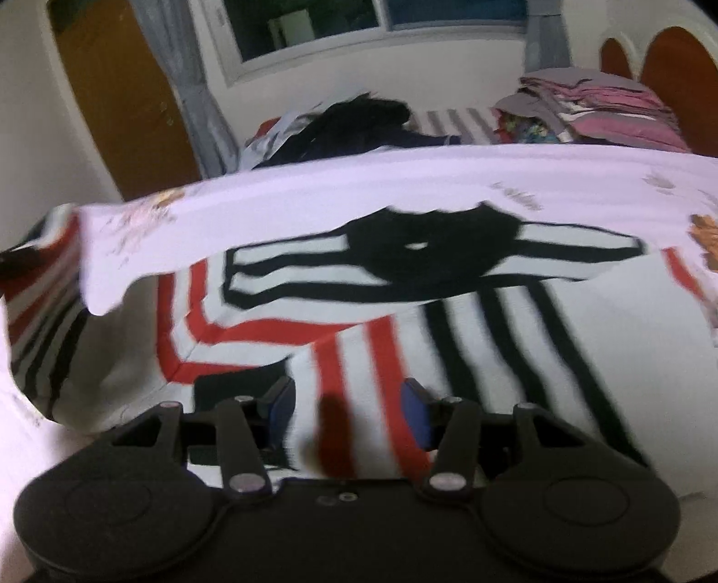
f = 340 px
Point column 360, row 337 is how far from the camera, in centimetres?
20.9 cm.
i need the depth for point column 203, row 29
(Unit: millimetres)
1298 mm.
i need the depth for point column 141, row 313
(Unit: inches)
11.1 in.
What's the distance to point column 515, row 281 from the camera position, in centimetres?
23.2 cm.
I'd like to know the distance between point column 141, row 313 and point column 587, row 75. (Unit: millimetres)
1254 mm.
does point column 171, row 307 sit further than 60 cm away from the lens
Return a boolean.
False
